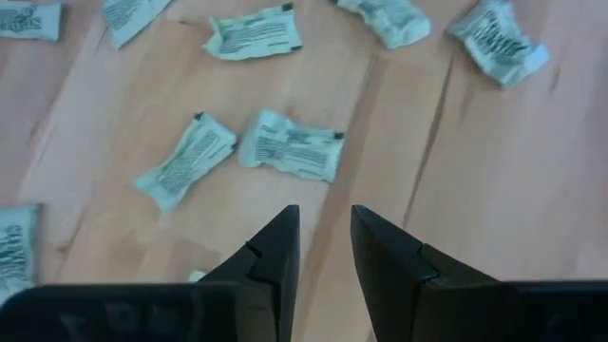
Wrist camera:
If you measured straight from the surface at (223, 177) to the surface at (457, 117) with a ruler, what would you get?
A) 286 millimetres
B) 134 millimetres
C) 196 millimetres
B

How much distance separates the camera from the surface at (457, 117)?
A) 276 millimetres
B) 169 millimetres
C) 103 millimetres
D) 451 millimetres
B

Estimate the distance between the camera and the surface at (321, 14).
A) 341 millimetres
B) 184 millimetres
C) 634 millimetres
B

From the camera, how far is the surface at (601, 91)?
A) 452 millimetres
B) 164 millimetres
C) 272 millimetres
B

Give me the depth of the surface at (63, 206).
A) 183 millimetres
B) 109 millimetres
A

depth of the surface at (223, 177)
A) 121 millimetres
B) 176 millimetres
B

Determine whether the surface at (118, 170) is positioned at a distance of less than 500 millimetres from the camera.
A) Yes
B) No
A

